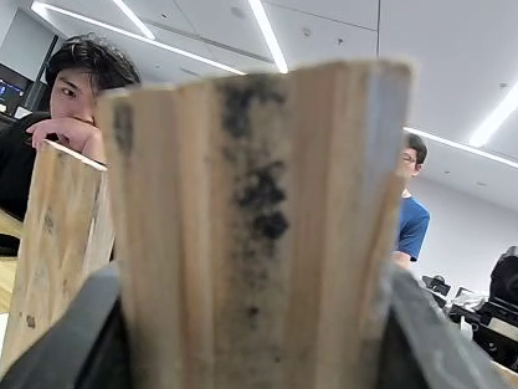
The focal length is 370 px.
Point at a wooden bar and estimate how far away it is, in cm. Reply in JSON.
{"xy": [254, 183], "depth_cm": 5.6}
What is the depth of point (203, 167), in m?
0.057
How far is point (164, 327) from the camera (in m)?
0.066
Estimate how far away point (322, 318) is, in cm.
6.2
